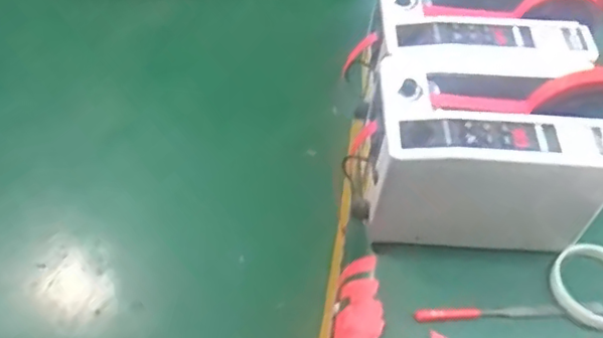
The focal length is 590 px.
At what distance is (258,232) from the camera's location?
1521 mm

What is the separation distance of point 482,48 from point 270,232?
101.2 cm

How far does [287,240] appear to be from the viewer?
1.546 meters

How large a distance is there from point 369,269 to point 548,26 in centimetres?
31.0

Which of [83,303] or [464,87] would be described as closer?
[464,87]

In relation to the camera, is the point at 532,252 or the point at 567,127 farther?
the point at 532,252

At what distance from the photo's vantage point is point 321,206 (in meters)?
1.567

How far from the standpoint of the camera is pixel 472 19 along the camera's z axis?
628 millimetres

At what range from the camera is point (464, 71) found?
0.585 meters

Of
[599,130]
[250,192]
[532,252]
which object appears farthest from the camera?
[250,192]

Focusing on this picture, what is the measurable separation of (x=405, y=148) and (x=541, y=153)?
11.5 centimetres

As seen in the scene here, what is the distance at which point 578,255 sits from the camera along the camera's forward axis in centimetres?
62.6

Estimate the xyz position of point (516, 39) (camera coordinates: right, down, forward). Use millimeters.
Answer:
(218, -131, 606)

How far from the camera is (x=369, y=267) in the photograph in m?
0.620

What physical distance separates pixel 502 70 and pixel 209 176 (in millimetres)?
976

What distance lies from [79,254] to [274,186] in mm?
512

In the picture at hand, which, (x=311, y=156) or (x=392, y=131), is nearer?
(x=392, y=131)

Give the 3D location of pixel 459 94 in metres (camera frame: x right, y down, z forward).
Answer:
(0.154, -0.073, 0.584)

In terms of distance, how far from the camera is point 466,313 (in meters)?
0.577

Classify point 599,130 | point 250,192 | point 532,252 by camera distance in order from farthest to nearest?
point 250,192
point 532,252
point 599,130

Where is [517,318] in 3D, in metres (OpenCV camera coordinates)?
(0.205, 0.141, 0.576)

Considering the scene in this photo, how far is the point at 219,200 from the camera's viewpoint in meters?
1.481

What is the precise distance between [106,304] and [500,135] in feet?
3.662
